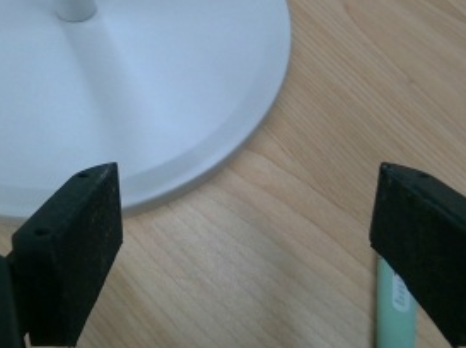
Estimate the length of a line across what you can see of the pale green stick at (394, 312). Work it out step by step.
Actual span ~ 1.5 cm
Edges: (376, 312), (415, 312)
Span in pixels = 415 - 376 = 39 px
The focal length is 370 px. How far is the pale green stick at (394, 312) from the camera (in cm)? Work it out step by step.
Distance from the camera = focal length * actual span / span in pixels = 370 * 1.5 / 39 = 14.2 cm
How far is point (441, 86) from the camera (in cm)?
18.9
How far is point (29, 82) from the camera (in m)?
0.16
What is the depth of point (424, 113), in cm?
18.2
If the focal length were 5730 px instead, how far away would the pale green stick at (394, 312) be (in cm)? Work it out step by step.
Distance from the camera = focal length * actual span / span in pixels = 5730 * 1.5 / 39 = 220.4 cm
